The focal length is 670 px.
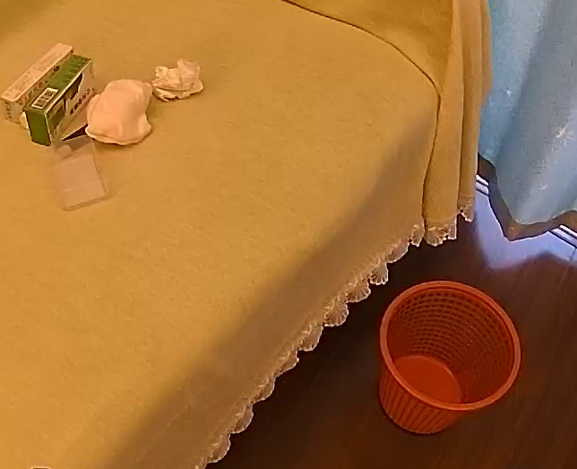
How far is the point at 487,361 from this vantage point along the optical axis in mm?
1018

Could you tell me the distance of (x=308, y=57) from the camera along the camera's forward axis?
92.5cm

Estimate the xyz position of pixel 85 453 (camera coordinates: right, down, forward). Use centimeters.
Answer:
(-19.0, 19.8, 57.3)

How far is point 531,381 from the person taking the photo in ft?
3.483

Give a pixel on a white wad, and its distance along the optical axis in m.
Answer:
(121,114), 0.768 m

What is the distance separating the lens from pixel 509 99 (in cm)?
107.2

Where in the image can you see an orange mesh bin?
(450,356)

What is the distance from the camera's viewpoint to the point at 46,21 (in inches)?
36.53

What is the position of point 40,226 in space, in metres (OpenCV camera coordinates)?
(-0.277, -0.015, 0.714)

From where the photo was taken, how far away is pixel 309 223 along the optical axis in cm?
74.6

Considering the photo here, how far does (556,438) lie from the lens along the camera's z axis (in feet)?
3.280

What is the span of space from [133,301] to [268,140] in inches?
10.75

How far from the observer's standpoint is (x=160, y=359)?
2.068 ft

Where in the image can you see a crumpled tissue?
[179, 78]

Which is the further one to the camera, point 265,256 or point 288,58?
point 288,58

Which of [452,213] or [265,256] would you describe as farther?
[452,213]

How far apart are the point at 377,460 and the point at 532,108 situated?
618 mm

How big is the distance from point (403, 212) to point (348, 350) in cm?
26.5

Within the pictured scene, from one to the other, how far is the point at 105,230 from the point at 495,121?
72.4 cm

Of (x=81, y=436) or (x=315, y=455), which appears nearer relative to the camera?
(x=81, y=436)
